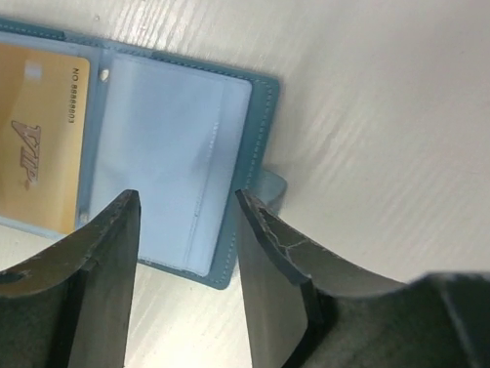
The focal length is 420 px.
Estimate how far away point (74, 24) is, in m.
0.196
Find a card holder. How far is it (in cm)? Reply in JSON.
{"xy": [179, 111], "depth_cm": 18.7}
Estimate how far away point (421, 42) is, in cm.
17.1
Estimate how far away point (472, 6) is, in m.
0.165
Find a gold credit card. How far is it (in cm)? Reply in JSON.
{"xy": [35, 80], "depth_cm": 19.2}
